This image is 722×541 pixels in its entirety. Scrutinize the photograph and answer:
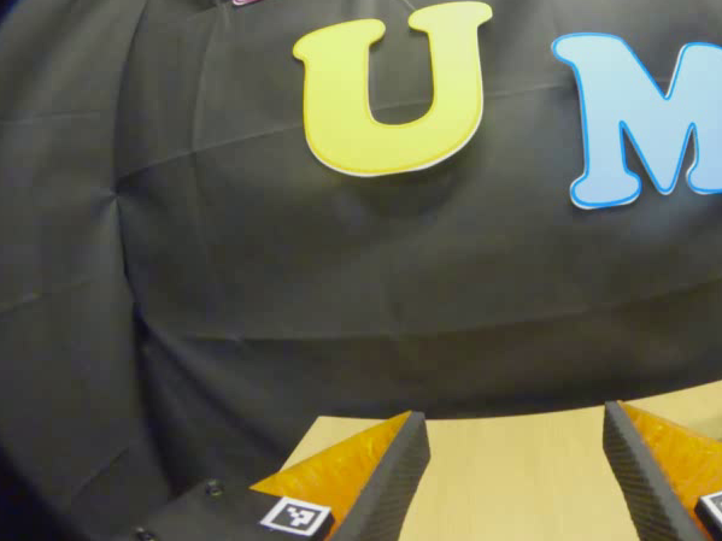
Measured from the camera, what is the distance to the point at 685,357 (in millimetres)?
490

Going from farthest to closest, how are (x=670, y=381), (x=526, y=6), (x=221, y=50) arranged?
(x=221, y=50) → (x=670, y=381) → (x=526, y=6)

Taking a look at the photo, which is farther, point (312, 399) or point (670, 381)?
point (312, 399)

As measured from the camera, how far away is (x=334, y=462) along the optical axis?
0.353 feet

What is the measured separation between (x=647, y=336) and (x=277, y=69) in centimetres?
83.0

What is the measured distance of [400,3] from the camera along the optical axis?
498 millimetres

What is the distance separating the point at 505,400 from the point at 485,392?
42 millimetres

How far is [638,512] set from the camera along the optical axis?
0.216 ft

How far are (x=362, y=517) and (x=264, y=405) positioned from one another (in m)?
0.77

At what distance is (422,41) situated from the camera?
50.6 cm

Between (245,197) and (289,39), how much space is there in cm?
32.1

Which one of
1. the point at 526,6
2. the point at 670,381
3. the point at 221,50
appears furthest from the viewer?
the point at 221,50

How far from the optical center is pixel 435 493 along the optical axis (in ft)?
1.46

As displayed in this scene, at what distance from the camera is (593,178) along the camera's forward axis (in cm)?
47.4

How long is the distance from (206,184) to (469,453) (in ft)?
2.22

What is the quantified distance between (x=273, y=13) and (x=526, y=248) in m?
0.67

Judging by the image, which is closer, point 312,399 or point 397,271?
point 397,271

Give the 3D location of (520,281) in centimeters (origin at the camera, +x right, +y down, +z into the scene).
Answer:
(23.9, 2.1, 54.7)

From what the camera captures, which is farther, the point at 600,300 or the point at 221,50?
the point at 221,50

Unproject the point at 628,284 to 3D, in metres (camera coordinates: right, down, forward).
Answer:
(0.412, 0.033, 0.496)

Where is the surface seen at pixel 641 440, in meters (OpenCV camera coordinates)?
(0.078, 0.063, 0.083)

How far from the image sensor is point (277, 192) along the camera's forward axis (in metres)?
0.63

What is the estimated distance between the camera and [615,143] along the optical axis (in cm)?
45.0
